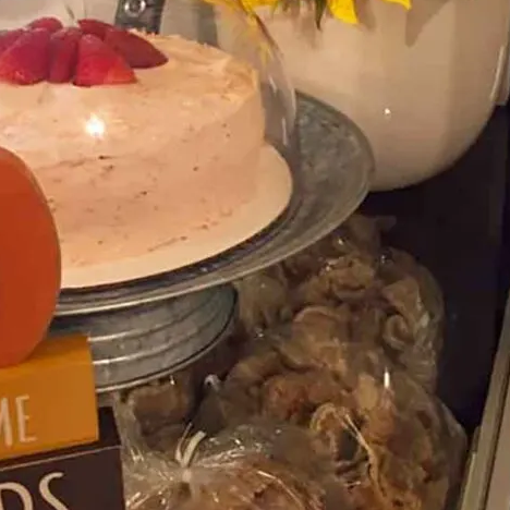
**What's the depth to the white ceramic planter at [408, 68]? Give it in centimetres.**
128.5 cm

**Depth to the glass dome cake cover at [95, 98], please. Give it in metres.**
1.069 m

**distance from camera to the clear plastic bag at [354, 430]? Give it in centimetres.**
103.9 cm

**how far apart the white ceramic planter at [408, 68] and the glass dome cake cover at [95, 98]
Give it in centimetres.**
30.8 cm

